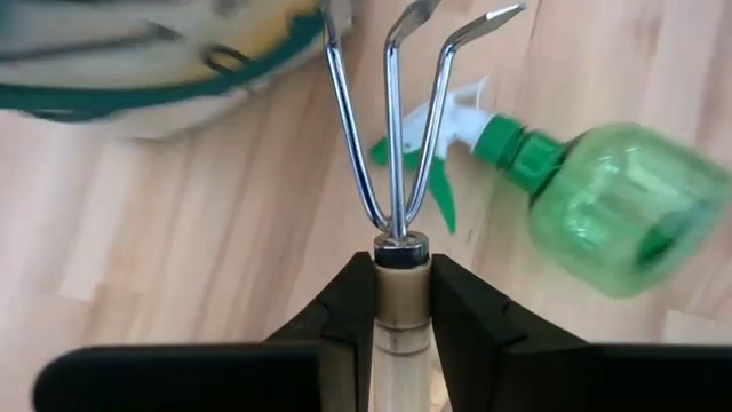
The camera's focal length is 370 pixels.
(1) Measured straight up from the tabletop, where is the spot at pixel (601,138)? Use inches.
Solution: 2.5
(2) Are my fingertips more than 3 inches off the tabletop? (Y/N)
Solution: Y
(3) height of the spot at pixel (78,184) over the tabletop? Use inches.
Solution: 0.0
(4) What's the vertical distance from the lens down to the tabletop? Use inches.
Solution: 9.5
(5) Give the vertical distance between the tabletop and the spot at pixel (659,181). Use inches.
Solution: 2.9
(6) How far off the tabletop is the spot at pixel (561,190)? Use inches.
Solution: 2.1
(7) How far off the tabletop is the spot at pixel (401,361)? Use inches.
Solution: 5.5
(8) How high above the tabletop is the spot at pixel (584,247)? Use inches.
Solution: 2.0
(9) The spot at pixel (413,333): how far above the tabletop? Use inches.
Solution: 5.6
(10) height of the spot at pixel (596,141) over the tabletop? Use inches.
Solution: 2.4
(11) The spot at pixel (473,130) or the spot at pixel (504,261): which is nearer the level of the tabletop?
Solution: spot at pixel (504,261)
